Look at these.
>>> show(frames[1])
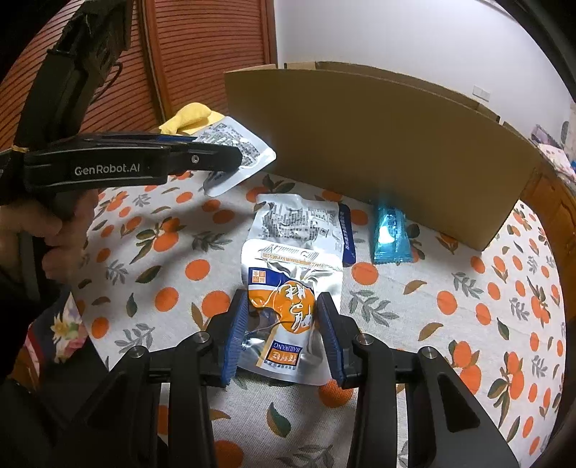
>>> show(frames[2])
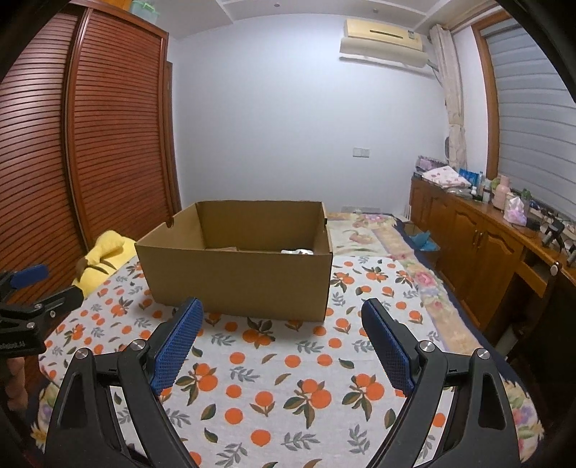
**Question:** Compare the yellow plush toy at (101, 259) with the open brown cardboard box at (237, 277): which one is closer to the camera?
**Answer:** The open brown cardboard box.

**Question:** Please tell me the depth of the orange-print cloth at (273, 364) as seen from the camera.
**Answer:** 25.4cm.

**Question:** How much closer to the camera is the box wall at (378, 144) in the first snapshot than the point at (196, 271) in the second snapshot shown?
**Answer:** 13.6cm.

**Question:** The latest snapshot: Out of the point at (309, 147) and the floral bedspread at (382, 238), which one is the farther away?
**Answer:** The point at (309, 147).

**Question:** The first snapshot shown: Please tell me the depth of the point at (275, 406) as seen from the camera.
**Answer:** 9.7cm.

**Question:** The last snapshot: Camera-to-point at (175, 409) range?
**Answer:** 17.4cm.

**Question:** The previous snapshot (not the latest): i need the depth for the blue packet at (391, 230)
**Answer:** 16.9cm.

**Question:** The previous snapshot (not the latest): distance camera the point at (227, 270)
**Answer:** 16.4cm.

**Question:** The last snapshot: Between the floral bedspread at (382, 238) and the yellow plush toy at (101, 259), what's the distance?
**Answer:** 139.2cm.

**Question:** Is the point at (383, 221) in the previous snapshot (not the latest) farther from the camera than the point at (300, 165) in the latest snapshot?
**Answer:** No.

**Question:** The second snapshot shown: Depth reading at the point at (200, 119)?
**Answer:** 197.6cm.

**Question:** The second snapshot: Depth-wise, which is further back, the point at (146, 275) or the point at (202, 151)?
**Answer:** The point at (202, 151).

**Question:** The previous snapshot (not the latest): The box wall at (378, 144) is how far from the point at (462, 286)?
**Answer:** 14.1cm.

